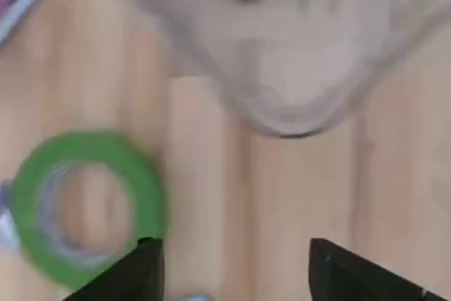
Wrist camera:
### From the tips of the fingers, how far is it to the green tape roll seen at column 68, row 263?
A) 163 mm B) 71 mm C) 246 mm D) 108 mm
C

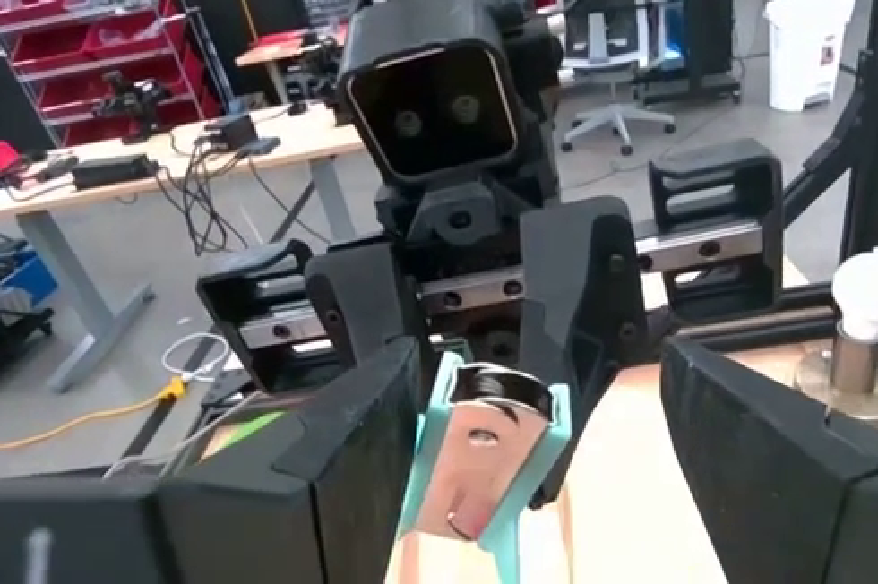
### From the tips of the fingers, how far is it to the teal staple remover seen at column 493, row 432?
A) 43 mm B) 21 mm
B

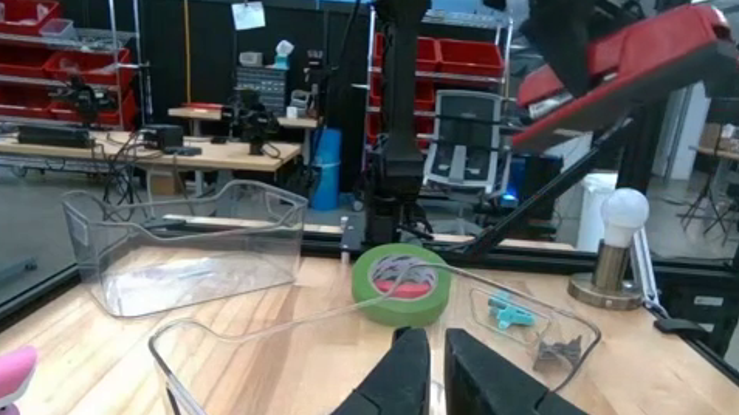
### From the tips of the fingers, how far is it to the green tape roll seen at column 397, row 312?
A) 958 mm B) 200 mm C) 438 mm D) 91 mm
C

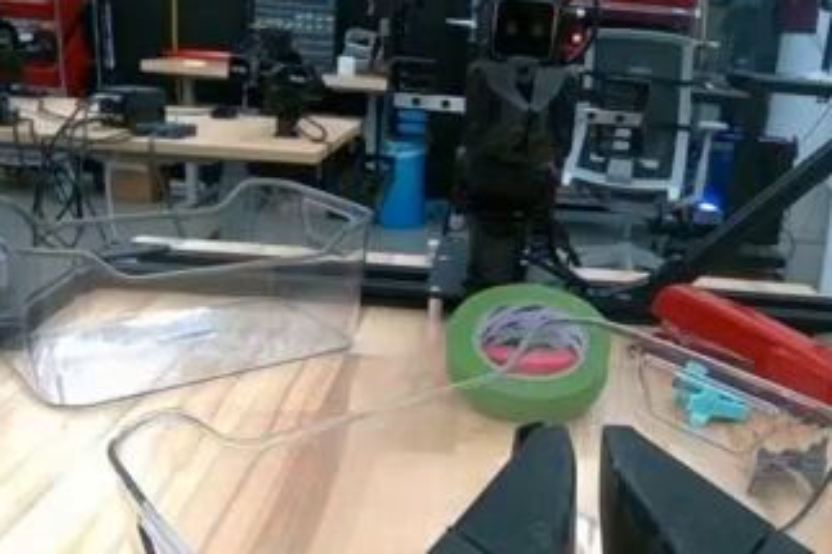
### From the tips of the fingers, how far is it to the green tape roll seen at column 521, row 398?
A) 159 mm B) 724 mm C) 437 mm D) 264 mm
C

